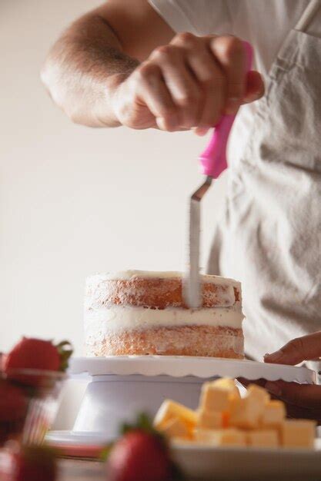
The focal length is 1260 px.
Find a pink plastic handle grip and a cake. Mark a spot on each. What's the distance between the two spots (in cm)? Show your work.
Pink plastic handle grip: pixel (221, 137), depth ≈ 125.8 cm
Cake: pixel (162, 316), depth ≈ 125.2 cm
Gap across the image ≈ 18.9 cm
Depth gap = 125.8 - 125.2 = 0.6 cm
Straight-line distance = sqrt(gap across the image^2 + depth gap^2) = sqrt(18.9^2 + 0.6^2) = 18.9 cm
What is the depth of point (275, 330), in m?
1.555
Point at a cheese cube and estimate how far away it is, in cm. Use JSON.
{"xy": [221, 437], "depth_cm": 85.3}
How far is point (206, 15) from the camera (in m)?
1.674
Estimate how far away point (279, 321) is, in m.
1.553
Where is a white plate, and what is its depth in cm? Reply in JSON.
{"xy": [189, 367], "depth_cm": 111.7}
